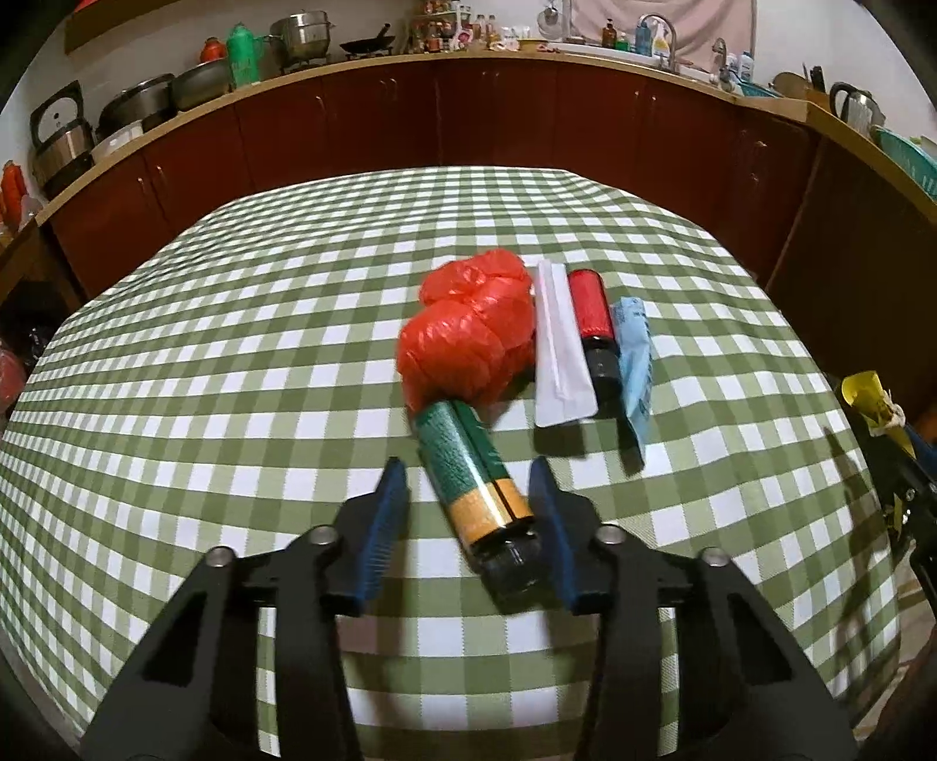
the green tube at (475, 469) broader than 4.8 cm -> No.
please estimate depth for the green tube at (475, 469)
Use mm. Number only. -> 110
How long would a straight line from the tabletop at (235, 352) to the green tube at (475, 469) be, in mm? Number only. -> 164
